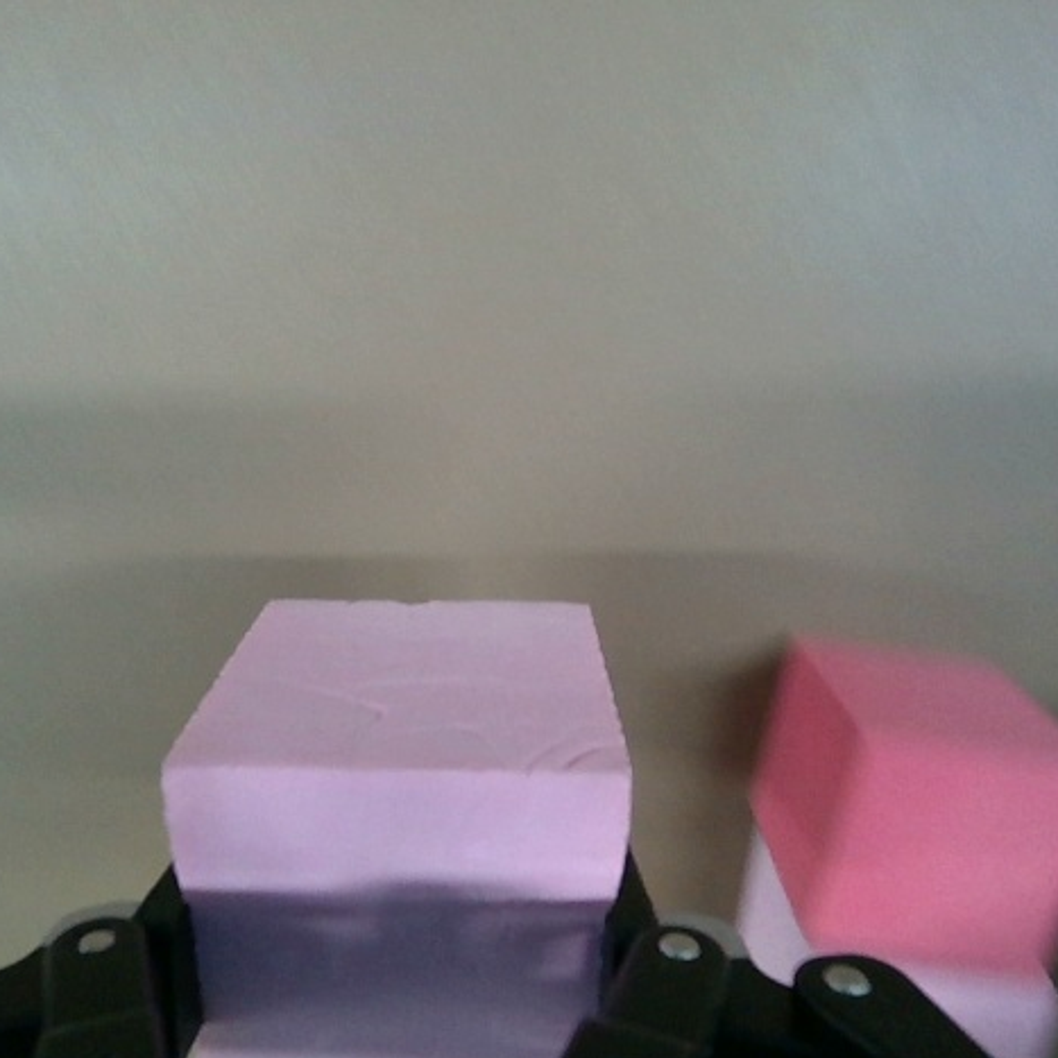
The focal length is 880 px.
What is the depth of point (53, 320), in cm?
24.7
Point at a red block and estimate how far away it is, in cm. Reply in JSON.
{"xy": [925, 814], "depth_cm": 20.4}
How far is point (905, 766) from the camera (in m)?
0.202
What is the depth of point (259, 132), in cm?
23.1
